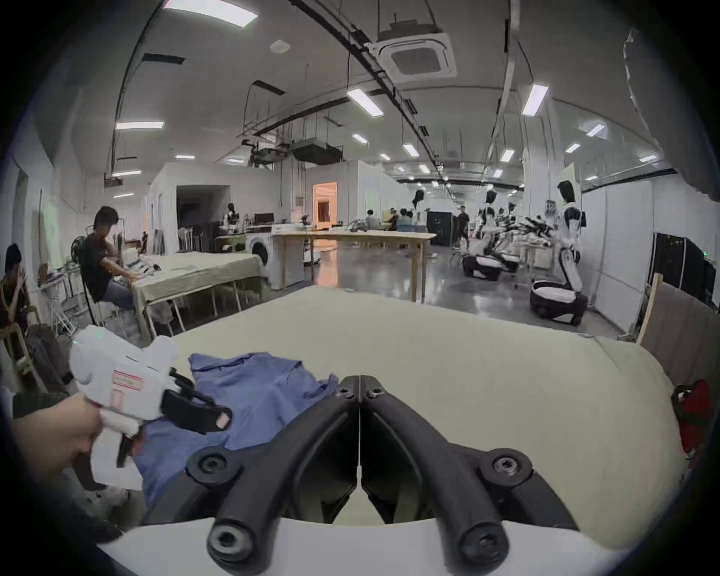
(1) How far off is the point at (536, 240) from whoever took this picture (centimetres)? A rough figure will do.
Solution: 262 centimetres
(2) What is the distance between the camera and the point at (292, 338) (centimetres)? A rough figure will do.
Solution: 69 centimetres
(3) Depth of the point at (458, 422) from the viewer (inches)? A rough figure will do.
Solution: 14 inches
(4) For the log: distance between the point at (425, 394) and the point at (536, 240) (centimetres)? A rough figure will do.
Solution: 364 centimetres
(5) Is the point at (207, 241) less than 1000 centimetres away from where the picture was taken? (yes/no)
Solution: yes
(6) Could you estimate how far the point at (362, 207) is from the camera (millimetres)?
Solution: 6873 millimetres
